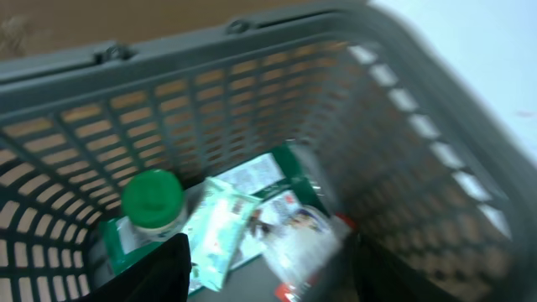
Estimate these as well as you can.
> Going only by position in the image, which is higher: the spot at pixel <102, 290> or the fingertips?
The fingertips
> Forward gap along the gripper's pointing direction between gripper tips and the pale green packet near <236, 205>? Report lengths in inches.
9.7
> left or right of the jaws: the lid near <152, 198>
left
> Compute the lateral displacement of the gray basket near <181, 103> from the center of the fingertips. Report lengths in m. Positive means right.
-0.089
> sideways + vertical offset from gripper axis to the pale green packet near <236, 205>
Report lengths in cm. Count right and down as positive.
(-4.9, 16.8)
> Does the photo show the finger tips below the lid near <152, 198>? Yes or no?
Yes
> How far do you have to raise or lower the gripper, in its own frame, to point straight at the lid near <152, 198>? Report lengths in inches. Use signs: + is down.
4.6
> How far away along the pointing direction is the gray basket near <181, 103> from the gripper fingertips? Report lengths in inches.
7.6
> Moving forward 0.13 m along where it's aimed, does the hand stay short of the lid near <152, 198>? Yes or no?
Yes
